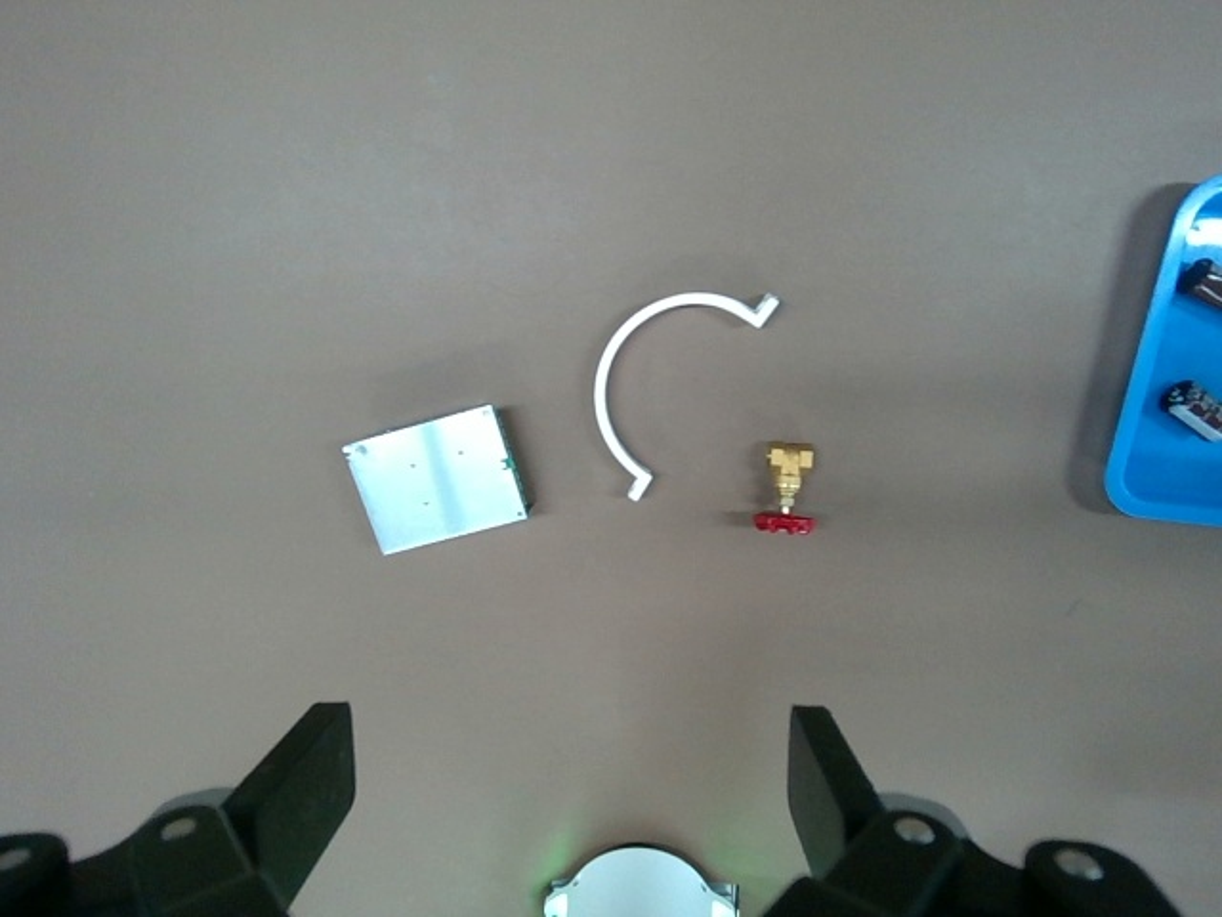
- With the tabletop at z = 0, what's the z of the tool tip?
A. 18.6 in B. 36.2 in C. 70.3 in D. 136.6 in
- A
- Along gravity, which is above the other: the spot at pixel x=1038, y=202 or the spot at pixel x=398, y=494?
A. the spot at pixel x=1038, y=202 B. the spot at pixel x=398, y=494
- B
